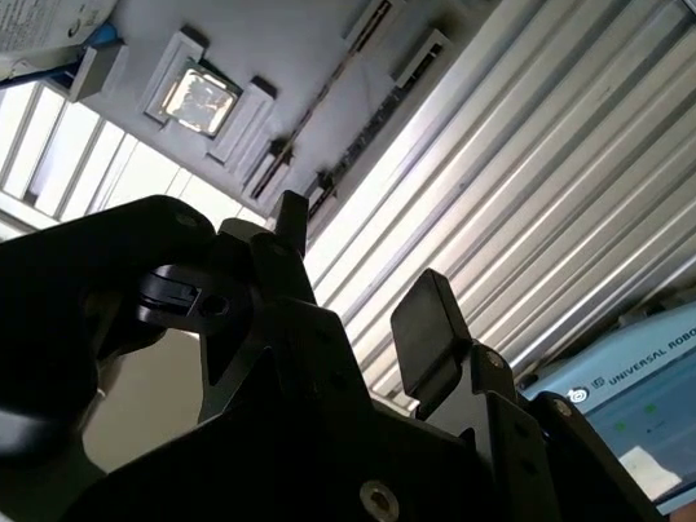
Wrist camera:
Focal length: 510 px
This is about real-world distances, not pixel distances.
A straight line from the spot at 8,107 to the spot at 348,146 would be 215mm long.
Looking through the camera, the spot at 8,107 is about 315mm away.
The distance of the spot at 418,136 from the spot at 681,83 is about 165mm.
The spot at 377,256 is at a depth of 375mm.
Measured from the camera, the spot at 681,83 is 323mm away.
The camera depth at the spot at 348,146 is 327mm.
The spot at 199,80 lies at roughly 297mm from the camera.
